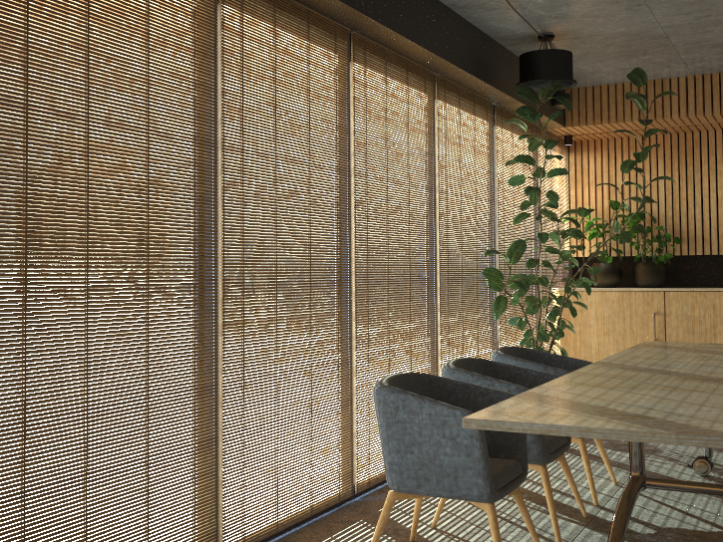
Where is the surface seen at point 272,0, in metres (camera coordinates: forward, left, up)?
(4.93, 0.50, 1.53)

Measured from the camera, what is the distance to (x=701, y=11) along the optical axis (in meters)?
6.90

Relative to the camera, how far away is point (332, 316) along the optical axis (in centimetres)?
578

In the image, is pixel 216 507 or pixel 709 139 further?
pixel 709 139

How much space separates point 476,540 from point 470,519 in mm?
412

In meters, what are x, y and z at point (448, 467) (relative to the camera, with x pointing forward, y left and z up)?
(4.14, -0.40, -0.91)

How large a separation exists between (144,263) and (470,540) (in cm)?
237

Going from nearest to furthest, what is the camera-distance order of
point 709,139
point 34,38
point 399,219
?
point 34,38 → point 399,219 → point 709,139

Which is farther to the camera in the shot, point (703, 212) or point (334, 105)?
point (703, 212)

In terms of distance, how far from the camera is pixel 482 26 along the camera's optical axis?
724 cm

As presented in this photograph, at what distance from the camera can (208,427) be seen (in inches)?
176

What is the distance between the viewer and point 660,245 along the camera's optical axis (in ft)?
33.6

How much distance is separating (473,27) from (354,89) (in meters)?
1.85

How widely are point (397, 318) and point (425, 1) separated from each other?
229cm

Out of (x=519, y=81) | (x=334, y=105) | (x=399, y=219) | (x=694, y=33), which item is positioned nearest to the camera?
(x=334, y=105)

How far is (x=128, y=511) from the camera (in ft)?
12.7

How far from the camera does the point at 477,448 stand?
4.06 m

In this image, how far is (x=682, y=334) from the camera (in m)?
9.75

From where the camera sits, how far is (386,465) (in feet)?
14.2

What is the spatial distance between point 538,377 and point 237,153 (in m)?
2.31

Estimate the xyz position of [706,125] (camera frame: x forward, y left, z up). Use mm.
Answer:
(9763, -3806, 1614)

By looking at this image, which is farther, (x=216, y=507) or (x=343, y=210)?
(x=343, y=210)

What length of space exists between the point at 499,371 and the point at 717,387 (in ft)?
5.34
